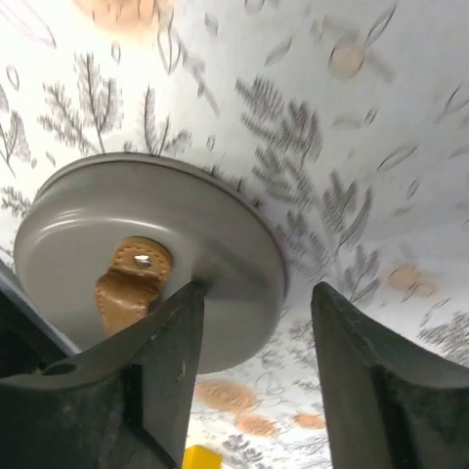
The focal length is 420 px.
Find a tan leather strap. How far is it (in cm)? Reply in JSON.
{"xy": [129, 283], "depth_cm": 14.7}
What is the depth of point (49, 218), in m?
0.141
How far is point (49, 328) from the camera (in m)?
0.233
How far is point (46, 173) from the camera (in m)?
0.155
